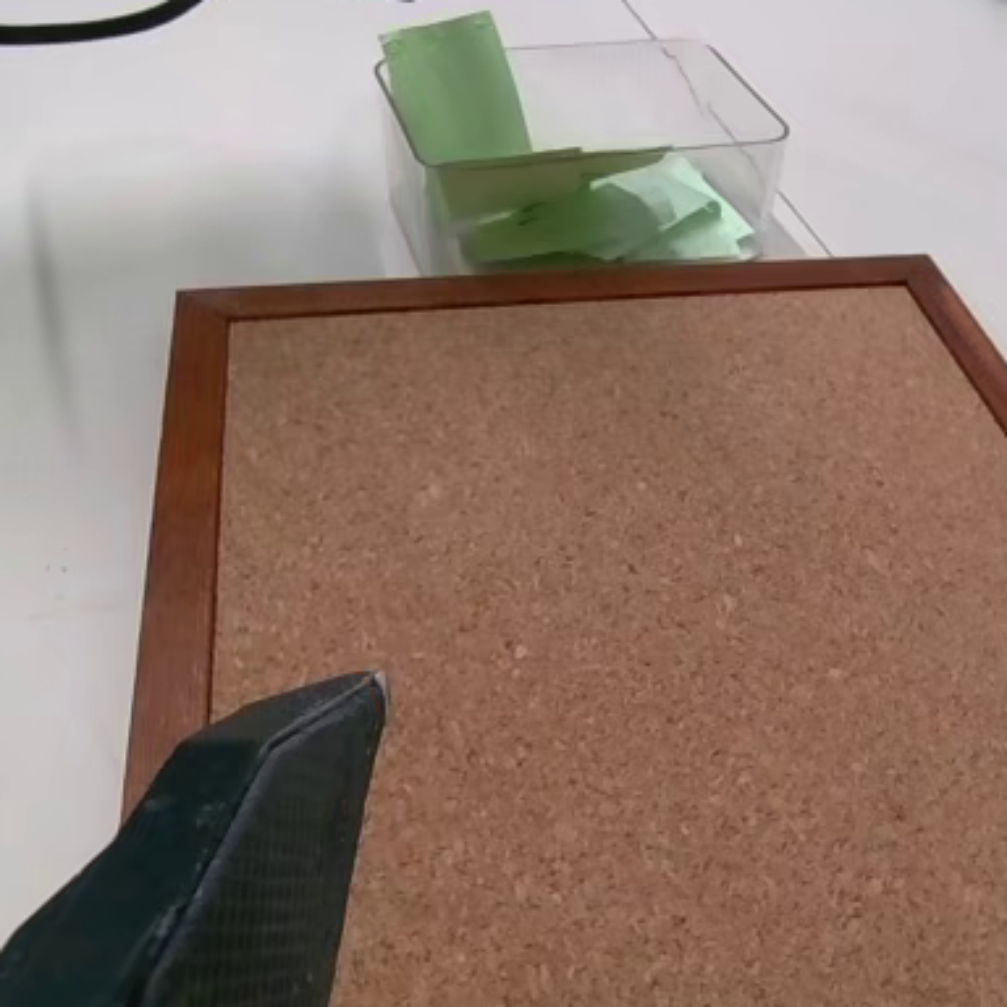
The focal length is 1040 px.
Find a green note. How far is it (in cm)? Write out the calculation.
Location: (452, 77)
Endpoints: (397, 108), (512, 79)
Apparent span = √((512 − 397)² + (108 − 79)²) = 119 px
True span ≈ 4.5 cm
Distance from the camera = focal length × true span ÷ apparent span = 1040 × 4.5 ÷ 119 = 39.3 cm
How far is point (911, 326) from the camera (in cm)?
39.1
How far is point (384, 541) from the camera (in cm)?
29.1
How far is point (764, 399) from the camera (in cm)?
35.2
